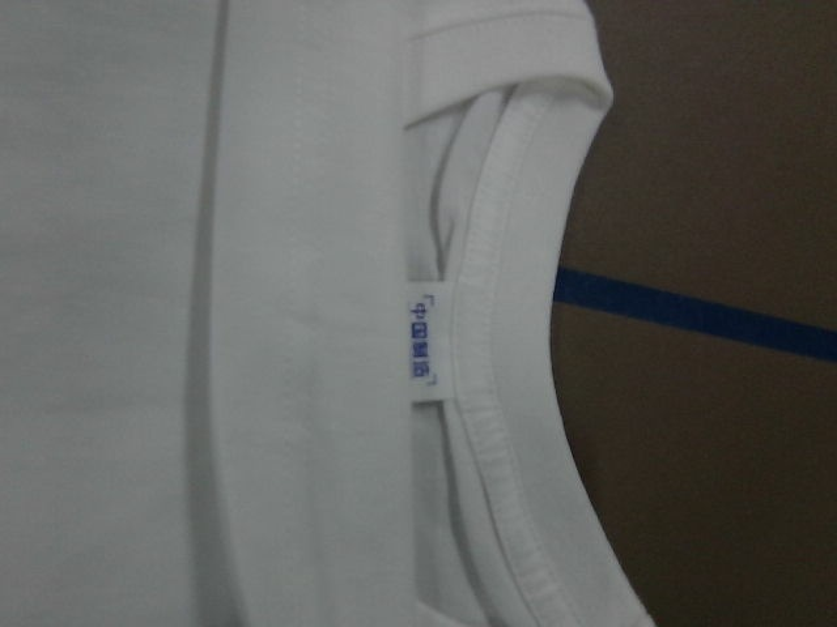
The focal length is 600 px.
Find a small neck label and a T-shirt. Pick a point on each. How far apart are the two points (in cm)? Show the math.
Small neck label: at (428, 299), depth: about 15.2 cm
T-shirt: at (283, 209), depth: about 14.1 cm
Offset in the image plane: about 4.0 cm
Depth offset = 15.2 - 14.1 = 1.1 cm
Total distance = sqrt(offset in the image plane^2 + depth offset^2) = sqrt(4.0^2 + 1.1^2) = 4.1 cm
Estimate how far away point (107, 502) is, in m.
0.125
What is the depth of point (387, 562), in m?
0.142
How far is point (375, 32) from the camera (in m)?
0.153
